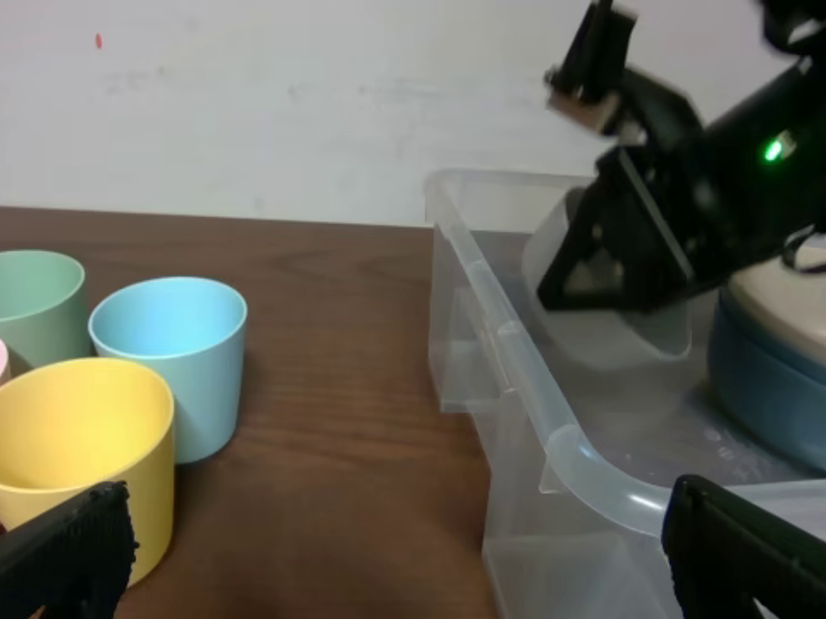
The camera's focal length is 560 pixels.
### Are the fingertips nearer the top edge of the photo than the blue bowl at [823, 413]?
nope

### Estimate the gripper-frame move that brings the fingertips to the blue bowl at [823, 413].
right 23.7 centimetres; down 11.0 centimetres; forward 17.5 centimetres

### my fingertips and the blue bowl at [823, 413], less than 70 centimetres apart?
yep

